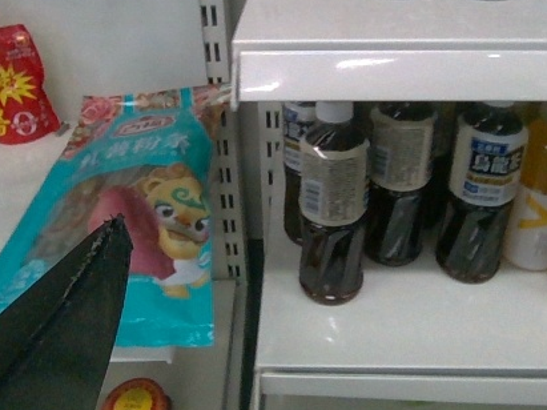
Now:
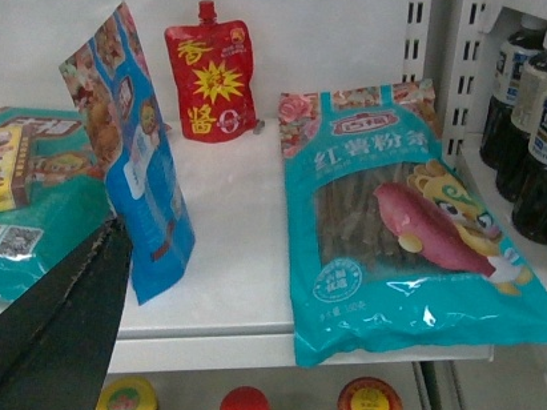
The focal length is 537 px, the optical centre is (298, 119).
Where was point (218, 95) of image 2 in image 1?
[9, 97]
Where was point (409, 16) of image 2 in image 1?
[203, 19]
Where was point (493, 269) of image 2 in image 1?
[172, 272]
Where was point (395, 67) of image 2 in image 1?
[199, 69]
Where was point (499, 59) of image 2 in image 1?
hidden
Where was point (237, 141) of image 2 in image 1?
[35, 143]
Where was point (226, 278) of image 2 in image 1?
out of view
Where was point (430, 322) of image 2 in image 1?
hidden
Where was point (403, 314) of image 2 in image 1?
hidden
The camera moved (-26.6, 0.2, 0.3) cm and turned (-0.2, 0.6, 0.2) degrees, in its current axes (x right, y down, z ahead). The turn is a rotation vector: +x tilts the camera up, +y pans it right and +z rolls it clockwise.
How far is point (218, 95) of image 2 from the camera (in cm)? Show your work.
Same point in image 1: (9, 97)
Lens distortion: small
With the camera's turn undone = (9, 97) rotated by (0.2, -0.6, -0.2) degrees = (2, 96)
Shift in x = 2 - 218 = -216 px
Pixels from centre = 2 - 298 = -296 px
Depth = (focal length * move right - pixels from centre * move ahead) / shift = (537 * (-26.6) - (-296) * 0.3) / (-216) = (-14284.2 - (-88.8)) / (-216) = -14195.4 / (-216) = 65.7 cm
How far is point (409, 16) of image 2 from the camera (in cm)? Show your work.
Same point in image 1: (203, 19)
Lens distortion: small
With the camera's turn undone = (203, 19) rotated by (0.2, -0.6, -0.2) degrees = (197, 17)
Shift in x = 197 - 409 = -212 px
Pixels from centre = 197 - 298 = -101 px
Depth = (focal length * move right - pixels from centre * move ahead) / shift = (537 * (-26.6) - (-101) * 0.3) / (-212) = (-14284.2 - (-30.3)) / (-212) = -14253.9 / (-212) = 67.2 cm
